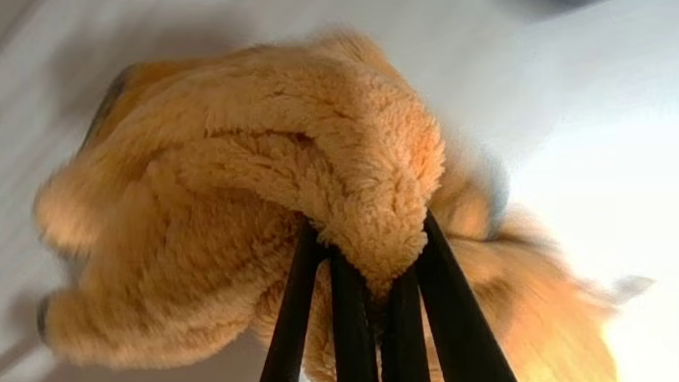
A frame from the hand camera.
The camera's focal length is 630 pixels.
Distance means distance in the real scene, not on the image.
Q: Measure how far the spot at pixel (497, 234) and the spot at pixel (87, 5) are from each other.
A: 18.0 centimeters
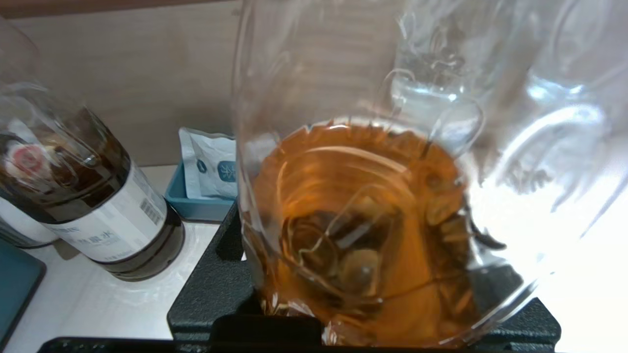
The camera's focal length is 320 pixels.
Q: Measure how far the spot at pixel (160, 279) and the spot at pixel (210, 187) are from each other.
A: 8.4 centimeters
